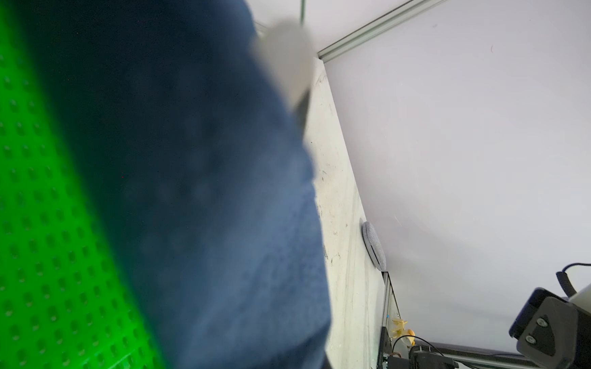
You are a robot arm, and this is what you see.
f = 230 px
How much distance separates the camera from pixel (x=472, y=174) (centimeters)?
It's roughly 66.2cm from the lens.
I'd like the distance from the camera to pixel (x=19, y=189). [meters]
I'd say 0.114m.
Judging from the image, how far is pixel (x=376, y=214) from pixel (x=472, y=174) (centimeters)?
I'd say 28.5cm.
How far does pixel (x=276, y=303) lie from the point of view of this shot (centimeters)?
Its depth is about 5.7cm.
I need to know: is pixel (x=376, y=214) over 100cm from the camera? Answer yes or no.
no
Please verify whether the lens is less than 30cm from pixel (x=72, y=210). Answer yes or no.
yes
